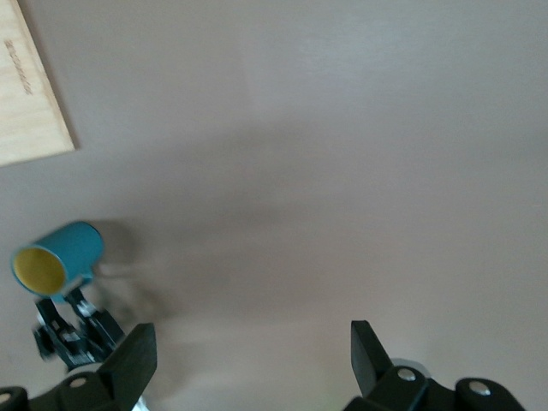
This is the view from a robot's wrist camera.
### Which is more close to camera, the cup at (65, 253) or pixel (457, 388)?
Pixel (457, 388).

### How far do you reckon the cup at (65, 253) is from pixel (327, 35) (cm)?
45.9 cm.

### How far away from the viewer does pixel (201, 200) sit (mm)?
503 mm.

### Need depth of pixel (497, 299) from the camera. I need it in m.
0.521 m.

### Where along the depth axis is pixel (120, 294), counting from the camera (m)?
0.572 m.

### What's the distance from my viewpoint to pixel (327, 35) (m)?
0.416 m.

